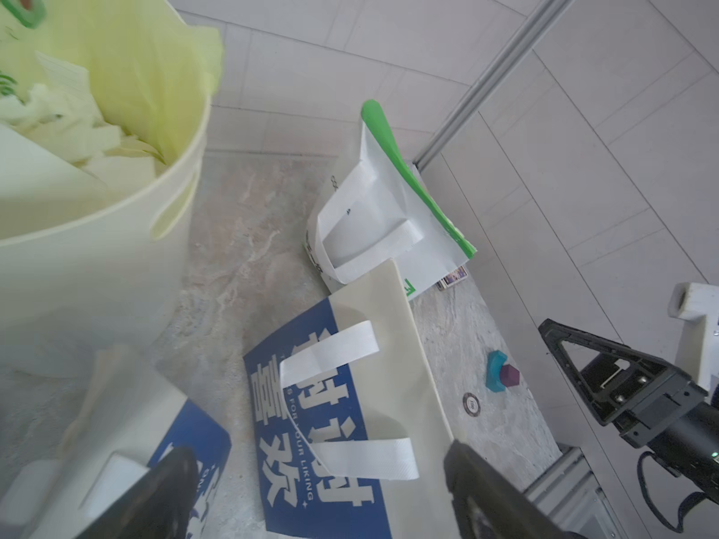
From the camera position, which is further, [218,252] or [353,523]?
[218,252]

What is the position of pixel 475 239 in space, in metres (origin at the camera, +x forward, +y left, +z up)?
(0.791, -0.279, 0.067)

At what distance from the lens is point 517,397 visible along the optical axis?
0.649m

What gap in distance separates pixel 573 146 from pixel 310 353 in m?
0.625

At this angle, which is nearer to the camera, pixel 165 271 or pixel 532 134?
pixel 165 271

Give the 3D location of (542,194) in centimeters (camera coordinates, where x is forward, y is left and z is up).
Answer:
(66.7, -36.4, 14.0)

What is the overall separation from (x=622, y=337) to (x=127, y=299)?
2.485 ft

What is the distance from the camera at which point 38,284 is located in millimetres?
131

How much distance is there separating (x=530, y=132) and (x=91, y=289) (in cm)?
76.3

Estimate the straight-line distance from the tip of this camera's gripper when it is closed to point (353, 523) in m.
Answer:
0.219

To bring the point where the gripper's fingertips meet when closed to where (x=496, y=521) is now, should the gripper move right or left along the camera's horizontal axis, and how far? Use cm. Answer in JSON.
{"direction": "right", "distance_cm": 4.2}

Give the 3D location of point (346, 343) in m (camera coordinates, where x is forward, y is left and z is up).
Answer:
(0.255, 0.013, -0.060)

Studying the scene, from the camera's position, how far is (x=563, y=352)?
1.015 feet

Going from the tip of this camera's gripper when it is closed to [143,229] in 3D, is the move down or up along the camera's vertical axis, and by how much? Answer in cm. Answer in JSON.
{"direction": "up", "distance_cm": 7.7}

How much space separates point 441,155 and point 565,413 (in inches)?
24.68

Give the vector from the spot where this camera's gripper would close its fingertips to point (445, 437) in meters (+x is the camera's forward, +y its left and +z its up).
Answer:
(0.117, -0.068, -0.053)

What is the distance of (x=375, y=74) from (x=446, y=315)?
0.461 m

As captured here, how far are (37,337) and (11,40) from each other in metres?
0.238

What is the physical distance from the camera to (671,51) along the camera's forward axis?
0.520 meters

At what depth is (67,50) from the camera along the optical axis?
9.54 inches

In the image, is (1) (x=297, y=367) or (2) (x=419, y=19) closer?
(1) (x=297, y=367)

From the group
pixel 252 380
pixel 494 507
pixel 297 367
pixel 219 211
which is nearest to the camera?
pixel 494 507

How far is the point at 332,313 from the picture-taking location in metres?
0.282

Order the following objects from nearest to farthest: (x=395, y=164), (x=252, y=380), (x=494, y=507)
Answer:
1. (x=494, y=507)
2. (x=395, y=164)
3. (x=252, y=380)

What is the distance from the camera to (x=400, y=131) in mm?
742

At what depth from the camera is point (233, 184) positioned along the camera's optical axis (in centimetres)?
52.8

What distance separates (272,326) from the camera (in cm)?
45.0
